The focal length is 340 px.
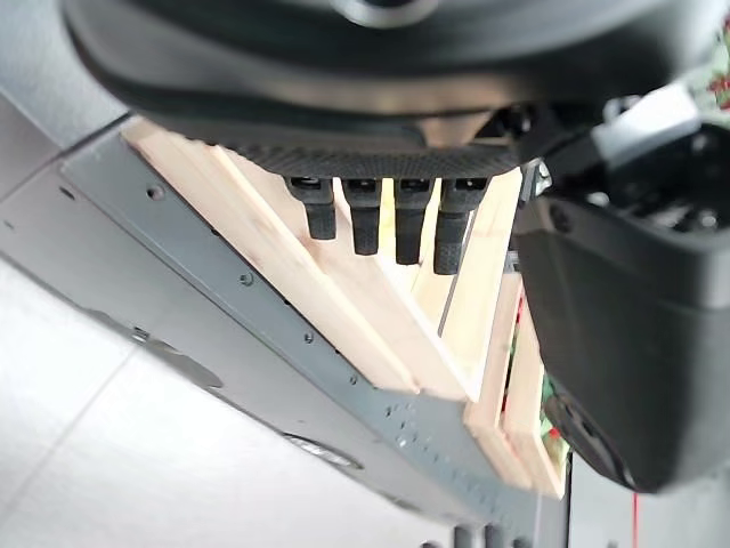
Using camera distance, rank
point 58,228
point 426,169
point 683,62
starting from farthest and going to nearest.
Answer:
point 58,228 → point 426,169 → point 683,62

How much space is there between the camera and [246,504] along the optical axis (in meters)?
0.708

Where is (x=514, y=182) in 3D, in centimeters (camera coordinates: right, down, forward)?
(22.3, -17.5, 57.7)

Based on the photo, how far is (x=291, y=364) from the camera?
34.4 cm

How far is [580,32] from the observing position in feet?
0.138

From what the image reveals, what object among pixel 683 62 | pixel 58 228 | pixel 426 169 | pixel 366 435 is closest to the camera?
pixel 683 62

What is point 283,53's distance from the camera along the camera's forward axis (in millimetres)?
45

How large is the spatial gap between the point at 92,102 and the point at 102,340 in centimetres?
45.6

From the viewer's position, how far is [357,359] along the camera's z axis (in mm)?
371

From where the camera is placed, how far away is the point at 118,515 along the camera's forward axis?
53.1cm

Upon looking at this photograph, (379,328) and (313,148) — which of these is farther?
(379,328)

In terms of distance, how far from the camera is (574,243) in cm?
6.4

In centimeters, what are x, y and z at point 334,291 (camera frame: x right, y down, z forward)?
(-3.8, 0.4, 28.3)

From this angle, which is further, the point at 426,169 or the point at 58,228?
the point at 58,228

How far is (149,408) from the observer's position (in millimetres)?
576

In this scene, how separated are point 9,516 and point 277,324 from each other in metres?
0.477

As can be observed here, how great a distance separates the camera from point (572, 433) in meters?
0.097

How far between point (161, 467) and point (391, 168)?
0.710m

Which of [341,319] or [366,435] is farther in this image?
[366,435]

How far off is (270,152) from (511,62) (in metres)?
0.046

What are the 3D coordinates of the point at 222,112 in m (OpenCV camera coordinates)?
(-0.025, -0.027, 0.054)

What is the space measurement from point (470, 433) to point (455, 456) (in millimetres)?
75

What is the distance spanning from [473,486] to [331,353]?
0.519 meters
